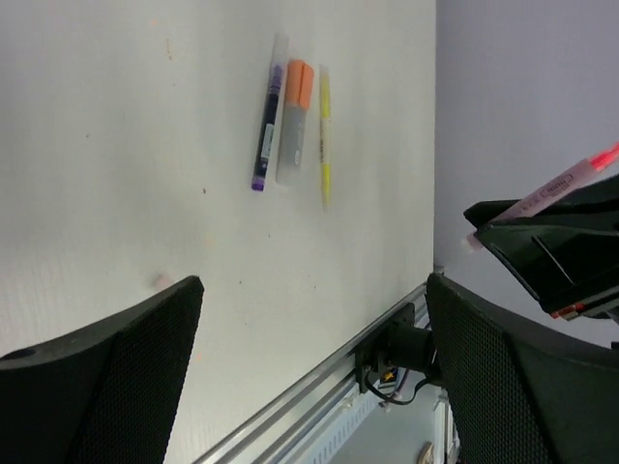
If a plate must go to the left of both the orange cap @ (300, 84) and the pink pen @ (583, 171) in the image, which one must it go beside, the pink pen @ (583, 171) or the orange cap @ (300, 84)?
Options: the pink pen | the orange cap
the orange cap
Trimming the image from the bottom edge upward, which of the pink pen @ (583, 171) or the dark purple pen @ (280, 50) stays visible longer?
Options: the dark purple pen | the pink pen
the dark purple pen
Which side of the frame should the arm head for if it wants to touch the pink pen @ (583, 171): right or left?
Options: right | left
right
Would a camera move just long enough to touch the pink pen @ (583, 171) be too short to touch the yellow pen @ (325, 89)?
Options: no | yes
yes
